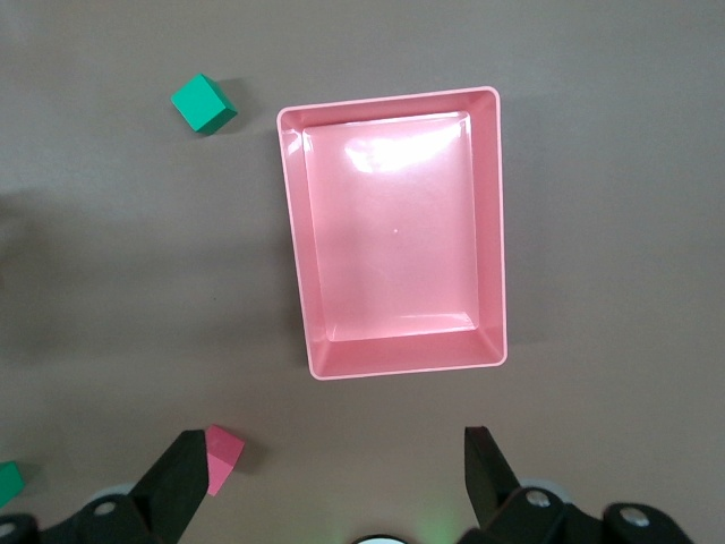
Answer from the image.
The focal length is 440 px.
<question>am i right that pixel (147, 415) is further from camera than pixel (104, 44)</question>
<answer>Yes.</answer>
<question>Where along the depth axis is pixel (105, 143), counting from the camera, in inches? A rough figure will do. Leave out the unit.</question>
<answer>23</answer>
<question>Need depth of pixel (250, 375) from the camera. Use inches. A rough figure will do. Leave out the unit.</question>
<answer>26</answer>
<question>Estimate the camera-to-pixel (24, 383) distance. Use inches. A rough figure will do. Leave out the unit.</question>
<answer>26</answer>
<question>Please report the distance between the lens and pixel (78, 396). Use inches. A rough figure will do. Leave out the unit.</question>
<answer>26</answer>
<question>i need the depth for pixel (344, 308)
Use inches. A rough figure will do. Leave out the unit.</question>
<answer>25</answer>
